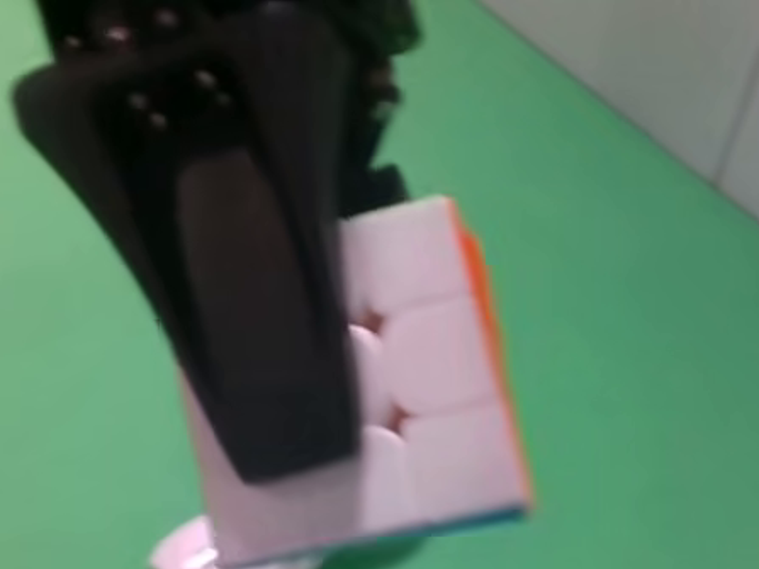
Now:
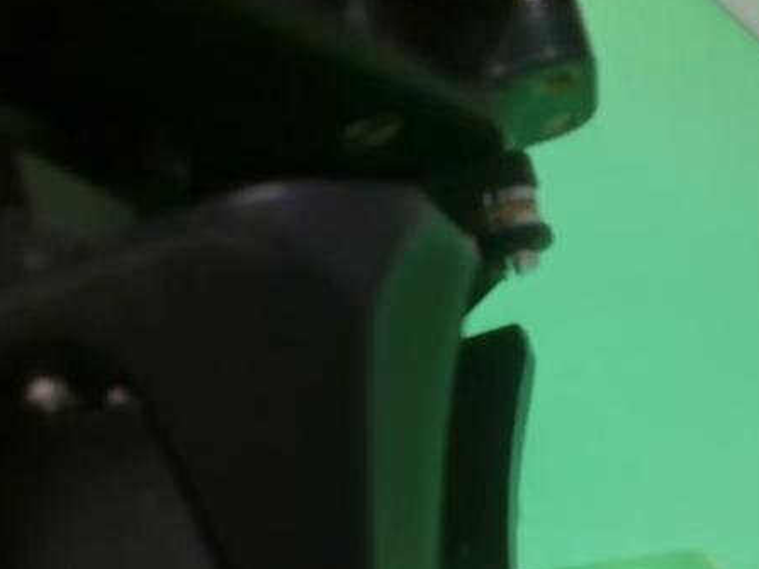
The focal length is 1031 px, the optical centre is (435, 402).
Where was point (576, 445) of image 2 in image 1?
hidden
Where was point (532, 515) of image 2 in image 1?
hidden
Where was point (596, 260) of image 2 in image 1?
[526, 299]
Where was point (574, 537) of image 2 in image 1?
hidden
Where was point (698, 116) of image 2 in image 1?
[607, 189]
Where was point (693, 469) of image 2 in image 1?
[608, 453]
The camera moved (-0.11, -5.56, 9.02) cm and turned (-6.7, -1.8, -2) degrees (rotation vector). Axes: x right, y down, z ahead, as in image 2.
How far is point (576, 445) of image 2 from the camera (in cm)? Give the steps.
In image 1: hidden, so can't triangulate
Estimated depth ~ 39.8 cm
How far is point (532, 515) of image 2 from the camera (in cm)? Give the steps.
In image 1: hidden, so can't triangulate
Estimated depth ~ 37.8 cm
